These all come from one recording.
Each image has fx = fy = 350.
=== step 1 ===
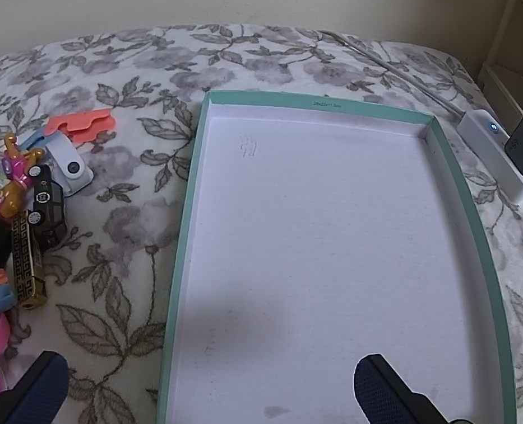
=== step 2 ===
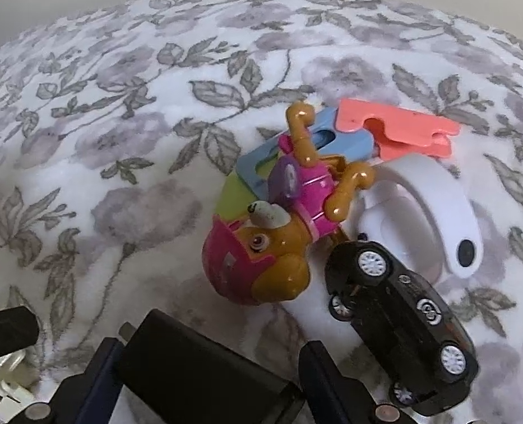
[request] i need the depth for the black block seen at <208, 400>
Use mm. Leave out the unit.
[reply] 82
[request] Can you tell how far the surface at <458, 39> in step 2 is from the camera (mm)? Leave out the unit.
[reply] 255
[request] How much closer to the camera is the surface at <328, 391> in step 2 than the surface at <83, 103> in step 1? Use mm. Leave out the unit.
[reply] 257
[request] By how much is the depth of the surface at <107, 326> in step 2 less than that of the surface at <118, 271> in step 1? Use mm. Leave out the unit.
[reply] 84
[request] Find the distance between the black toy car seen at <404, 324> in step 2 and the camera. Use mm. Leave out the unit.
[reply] 102
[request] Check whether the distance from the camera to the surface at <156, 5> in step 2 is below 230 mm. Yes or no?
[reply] no
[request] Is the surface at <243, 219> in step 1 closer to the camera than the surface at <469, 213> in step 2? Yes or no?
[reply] no
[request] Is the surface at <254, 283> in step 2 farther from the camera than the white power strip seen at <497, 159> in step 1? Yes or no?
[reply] no
